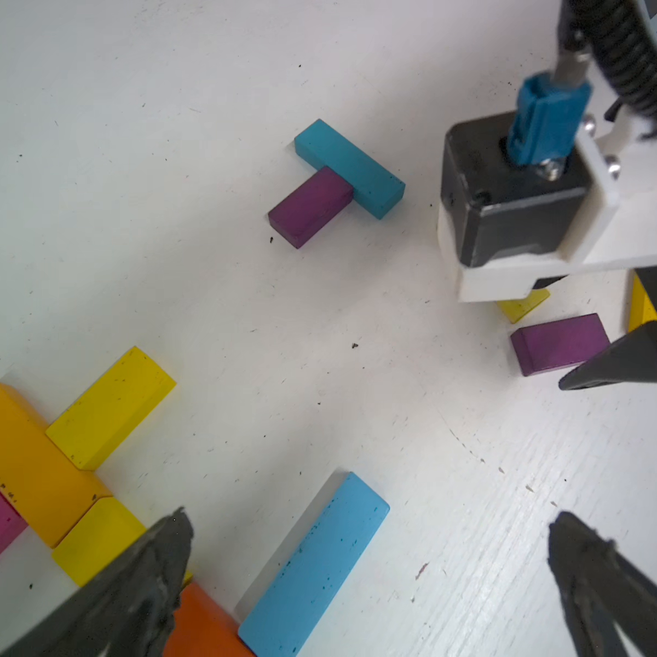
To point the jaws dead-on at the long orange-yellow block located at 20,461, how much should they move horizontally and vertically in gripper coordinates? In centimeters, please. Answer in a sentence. The sideways and vertical offset from the gripper's axis to the long orange-yellow block located at 20,461 is 18.3 centimeters left and 6.0 centimeters down.
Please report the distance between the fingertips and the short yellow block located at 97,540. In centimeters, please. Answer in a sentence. Measured from the fingertips, the short yellow block located at 97,540 is 16.9 centimeters away.
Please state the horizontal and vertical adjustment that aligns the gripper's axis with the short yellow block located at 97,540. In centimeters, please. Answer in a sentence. The sideways and vertical offset from the gripper's axis to the short yellow block located at 97,540 is 13.5 centimeters left and 8.5 centimeters down.
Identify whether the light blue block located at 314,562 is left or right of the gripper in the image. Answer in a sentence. The lateral correction needed for the light blue block located at 314,562 is to the left.
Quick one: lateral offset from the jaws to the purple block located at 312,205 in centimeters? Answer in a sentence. Measured sideways from the fingers, the position of the purple block located at 312,205 is 4.0 centimeters left.
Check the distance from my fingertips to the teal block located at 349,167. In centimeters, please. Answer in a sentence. The distance from the fingertips to the teal block located at 349,167 is 24.5 centimeters.
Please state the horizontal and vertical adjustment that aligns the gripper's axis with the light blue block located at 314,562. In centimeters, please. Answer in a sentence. The alignment correction needed for the light blue block located at 314,562 in the gripper's own frame is 2.8 centimeters left and 9.8 centimeters down.
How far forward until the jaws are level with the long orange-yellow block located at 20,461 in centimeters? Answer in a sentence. In the gripper's forward direction, the gap from the tips to the long orange-yellow block located at 20,461 measures 8.0 centimeters.
